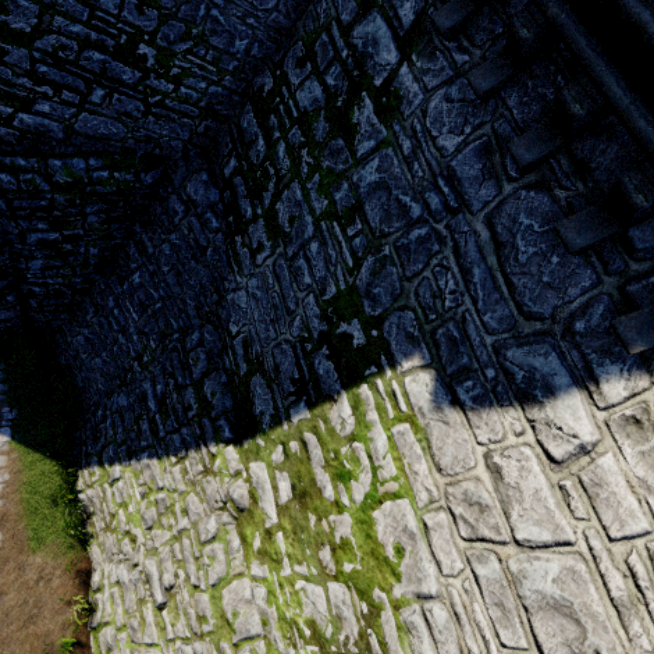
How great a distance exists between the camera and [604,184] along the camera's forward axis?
4.16m

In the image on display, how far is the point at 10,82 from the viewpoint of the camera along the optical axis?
6.71 meters

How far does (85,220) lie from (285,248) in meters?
4.90

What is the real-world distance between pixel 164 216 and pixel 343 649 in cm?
837

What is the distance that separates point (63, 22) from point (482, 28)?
19.2 ft

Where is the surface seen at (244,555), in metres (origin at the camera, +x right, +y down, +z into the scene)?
(-1.50, 4.07, 7.97)

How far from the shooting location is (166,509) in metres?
9.14

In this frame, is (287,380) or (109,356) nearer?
(287,380)

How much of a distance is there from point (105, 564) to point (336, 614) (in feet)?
21.9

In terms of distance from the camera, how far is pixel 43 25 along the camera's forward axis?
6.15 metres

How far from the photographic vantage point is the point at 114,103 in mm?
7626

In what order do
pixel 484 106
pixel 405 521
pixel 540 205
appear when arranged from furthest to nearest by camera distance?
1. pixel 405 521
2. pixel 484 106
3. pixel 540 205

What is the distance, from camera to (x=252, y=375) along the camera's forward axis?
7.93 m

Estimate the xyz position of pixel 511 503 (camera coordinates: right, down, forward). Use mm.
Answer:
(1858, 1781, 4700)

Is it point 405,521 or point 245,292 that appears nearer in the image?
point 405,521

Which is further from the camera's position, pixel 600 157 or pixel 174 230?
pixel 174 230

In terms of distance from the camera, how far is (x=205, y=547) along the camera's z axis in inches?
323

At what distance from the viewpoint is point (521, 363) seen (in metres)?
4.65

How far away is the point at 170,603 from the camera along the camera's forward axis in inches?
342

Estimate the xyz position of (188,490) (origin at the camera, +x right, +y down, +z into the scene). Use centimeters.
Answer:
(-277, 323, 876)

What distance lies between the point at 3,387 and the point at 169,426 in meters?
5.09

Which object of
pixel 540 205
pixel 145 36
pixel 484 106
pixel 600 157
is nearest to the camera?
pixel 600 157

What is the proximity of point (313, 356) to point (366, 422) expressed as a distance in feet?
4.39
